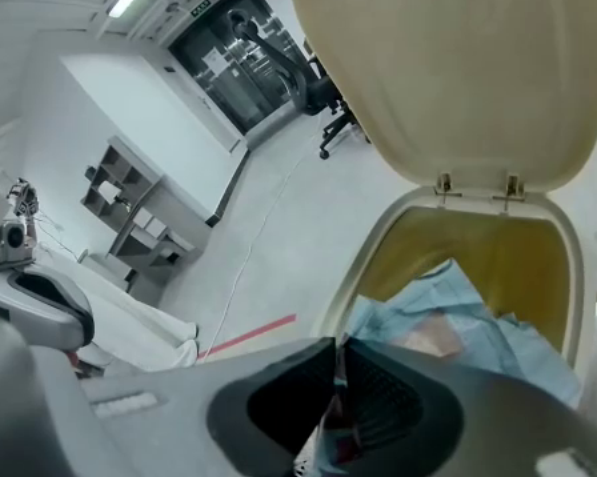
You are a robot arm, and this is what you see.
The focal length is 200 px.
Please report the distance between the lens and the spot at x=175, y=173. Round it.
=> 6 feet.
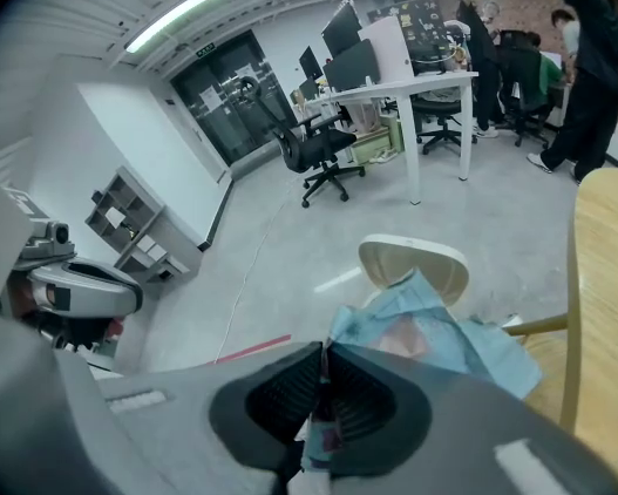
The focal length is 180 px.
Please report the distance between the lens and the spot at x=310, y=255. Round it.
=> 4 feet.
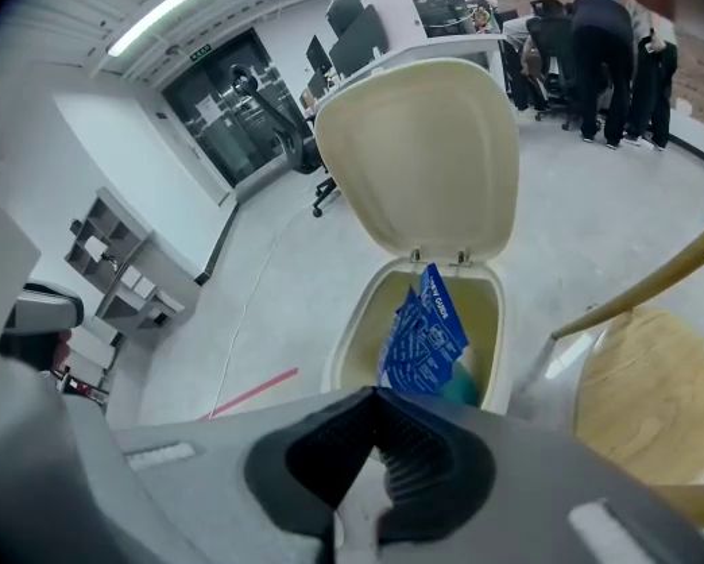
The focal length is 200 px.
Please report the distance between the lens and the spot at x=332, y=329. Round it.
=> 3 feet.
